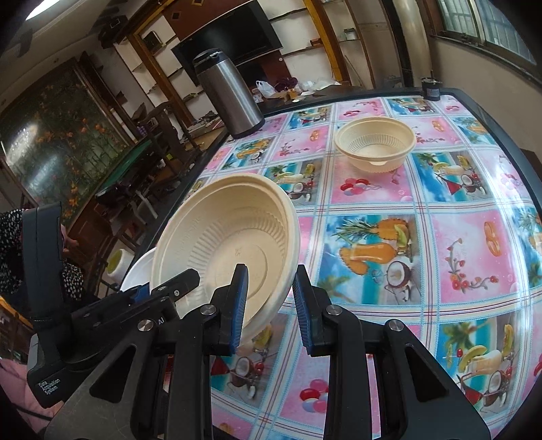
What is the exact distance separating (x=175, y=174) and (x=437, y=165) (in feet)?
5.041

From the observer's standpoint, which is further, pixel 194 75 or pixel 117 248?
pixel 117 248

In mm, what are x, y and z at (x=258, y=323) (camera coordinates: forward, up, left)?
(109, -58, 6)

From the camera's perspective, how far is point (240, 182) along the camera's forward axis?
176mm

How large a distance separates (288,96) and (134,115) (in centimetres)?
263.4

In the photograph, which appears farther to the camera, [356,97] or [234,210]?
[356,97]

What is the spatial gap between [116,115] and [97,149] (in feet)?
2.341

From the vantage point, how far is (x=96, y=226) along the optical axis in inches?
85.41

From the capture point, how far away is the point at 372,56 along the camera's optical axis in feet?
4.617

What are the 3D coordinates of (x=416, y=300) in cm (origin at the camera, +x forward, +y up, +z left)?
(17.0, -8.5, -15.8)

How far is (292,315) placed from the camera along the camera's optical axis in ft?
0.731

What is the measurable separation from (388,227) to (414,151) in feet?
0.608

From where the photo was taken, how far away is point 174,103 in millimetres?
2460

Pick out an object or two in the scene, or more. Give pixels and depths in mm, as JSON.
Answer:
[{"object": "worktop", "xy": [423, 216], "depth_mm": 223}]

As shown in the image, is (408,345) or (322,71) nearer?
(408,345)

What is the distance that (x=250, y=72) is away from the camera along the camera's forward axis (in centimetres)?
202.0

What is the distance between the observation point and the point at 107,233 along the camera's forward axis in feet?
7.646

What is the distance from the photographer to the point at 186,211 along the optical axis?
7.59 inches
